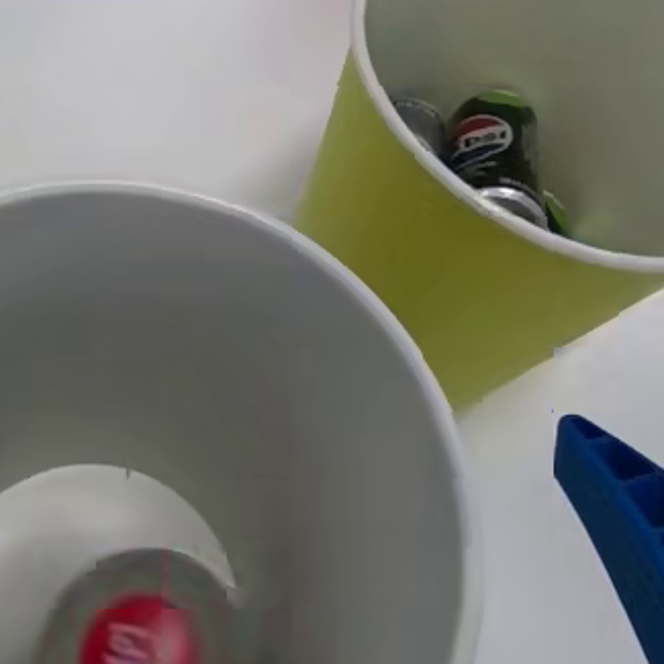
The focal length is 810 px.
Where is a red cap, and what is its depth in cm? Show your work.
Position in the image: (137, 658)
Opposite edges: (80, 660), (197, 660)
Size in pixels = 197 - 80 = 117 px
Real size ≈ 5.0 cm
Depth = focal length * real size / size in pixels = 810 * 5.0 / 117 = 34.6 cm
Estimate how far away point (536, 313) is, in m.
0.343
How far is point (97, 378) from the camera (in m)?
0.338
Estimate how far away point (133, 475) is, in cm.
40.1
